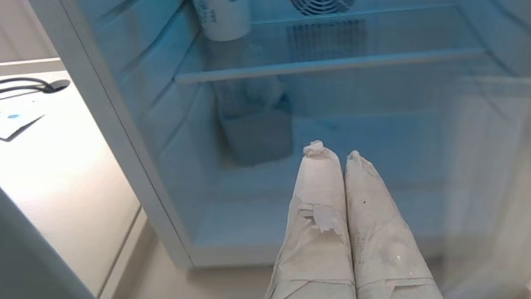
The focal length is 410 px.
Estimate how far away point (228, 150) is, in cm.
53.6
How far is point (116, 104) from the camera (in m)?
0.32
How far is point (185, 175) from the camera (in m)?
0.43
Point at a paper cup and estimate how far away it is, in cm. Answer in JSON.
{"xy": [218, 2], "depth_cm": 41.4}
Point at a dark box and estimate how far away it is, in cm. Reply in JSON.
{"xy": [255, 133], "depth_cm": 49.1}
